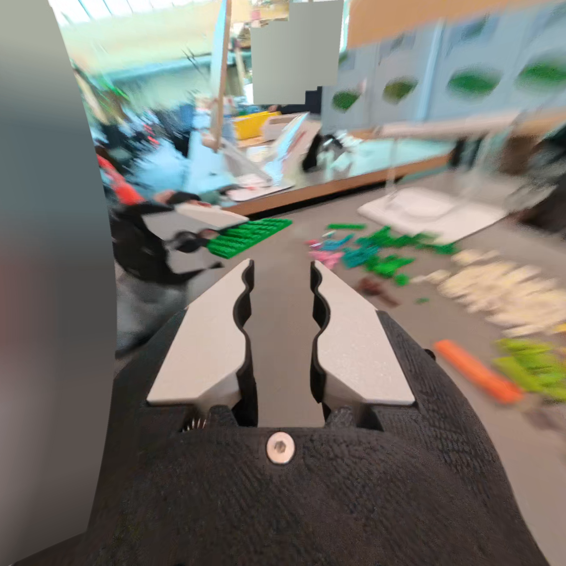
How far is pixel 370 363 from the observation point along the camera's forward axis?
2.85 inches

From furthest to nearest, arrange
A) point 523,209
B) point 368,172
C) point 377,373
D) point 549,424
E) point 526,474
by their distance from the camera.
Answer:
point 368,172 > point 523,209 > point 549,424 > point 526,474 > point 377,373

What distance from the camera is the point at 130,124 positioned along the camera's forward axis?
4.431 m

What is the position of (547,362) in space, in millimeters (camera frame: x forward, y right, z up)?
(231, 257, -77)

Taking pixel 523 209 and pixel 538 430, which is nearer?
pixel 538 430

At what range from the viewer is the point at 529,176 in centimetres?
206.7

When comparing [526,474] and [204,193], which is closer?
[526,474]

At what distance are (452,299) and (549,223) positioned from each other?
0.333 metres

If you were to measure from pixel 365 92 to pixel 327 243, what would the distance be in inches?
10.78

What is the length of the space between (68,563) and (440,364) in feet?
0.974

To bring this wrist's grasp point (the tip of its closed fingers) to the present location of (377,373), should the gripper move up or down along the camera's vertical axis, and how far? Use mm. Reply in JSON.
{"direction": "down", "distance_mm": 40}

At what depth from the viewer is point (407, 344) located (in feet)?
0.260

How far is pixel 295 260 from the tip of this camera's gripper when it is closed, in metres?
0.293

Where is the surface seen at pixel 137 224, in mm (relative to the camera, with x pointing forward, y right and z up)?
(231, -141, 57)

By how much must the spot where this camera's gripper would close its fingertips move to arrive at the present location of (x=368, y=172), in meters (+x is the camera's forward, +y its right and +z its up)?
(0.470, 0.226, 0.277)

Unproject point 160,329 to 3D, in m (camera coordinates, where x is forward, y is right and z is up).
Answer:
(0.085, -0.044, -0.017)

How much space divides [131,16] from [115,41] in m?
0.506

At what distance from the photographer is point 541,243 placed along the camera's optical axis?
14.80 inches

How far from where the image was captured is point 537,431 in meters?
0.195

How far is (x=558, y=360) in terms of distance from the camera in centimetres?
23.6

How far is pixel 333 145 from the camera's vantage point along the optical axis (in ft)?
2.302

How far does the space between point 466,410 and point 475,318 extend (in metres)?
0.294

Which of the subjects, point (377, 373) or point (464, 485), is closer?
point (464, 485)

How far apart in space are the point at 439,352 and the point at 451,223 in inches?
12.12

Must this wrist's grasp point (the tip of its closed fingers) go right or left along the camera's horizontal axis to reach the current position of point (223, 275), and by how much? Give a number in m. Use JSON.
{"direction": "left", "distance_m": 0.112}

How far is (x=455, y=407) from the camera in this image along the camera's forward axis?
0.061 m

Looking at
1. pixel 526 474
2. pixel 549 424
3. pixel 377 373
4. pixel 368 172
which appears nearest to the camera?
pixel 377 373
